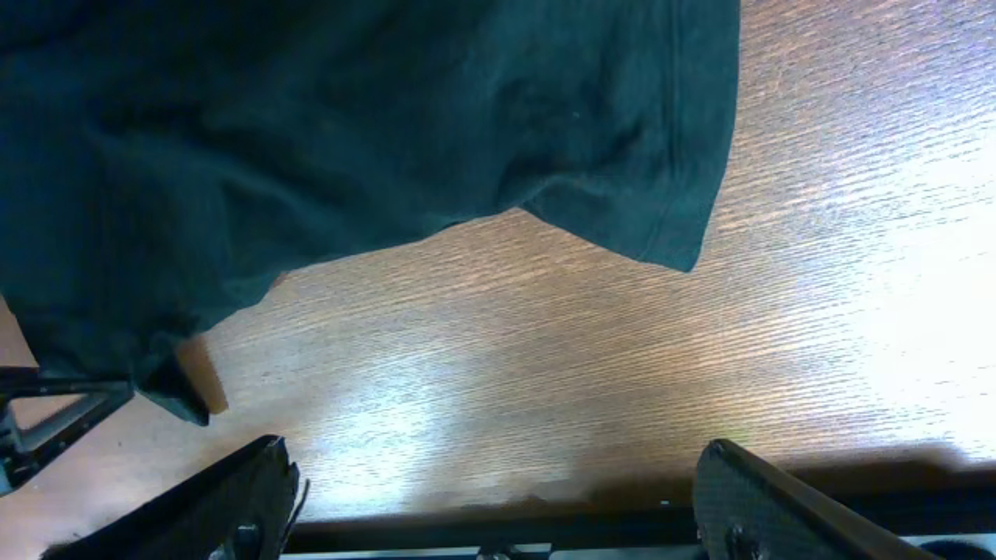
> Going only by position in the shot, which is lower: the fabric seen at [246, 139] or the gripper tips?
the gripper tips
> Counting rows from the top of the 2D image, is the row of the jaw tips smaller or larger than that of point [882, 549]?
smaller
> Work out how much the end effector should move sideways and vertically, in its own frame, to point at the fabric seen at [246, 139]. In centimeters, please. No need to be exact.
12cm to the left; 3cm up
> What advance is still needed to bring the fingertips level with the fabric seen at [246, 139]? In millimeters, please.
183mm
